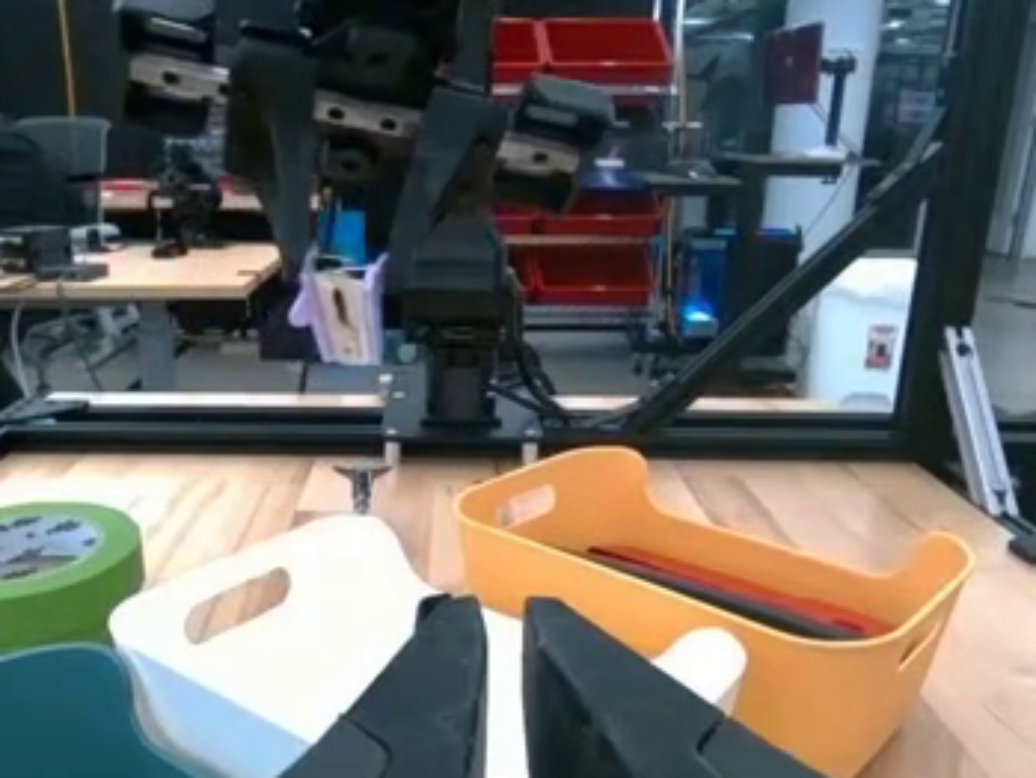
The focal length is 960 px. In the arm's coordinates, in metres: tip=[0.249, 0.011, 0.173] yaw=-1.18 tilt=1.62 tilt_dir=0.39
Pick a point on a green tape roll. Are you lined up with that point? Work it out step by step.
Green tape roll: pixel (13, 577)
Going straight down, the gripper lands: below the picture
Offset right in the picture ≈ -0.202 m
Offset up in the picture ≈ 0.317 m
Picture right, in the arm's axes = (cos(yaw), sin(yaw)) = (cos(-1.18), sin(-1.18)) = (0.381, -0.925)
Picture up, in the arm's axes = (-sin(yaw), cos(yaw)) = (0.925, 0.381)
Move = offset right × picture right + offset up × picture up = -0.202 × (0.381, -0.925) + 0.317 × (0.925, 0.381) = (0.216, 0.308) m
New position = tip + move = (0.249, 0.011) + (0.216, 0.308) = (0.465, 0.319) m
Length of the move = √(0.216² + 0.308²) = 0.376 m
Lined up (within 0.02 m)? 0.376 ≥ 0.02, so no
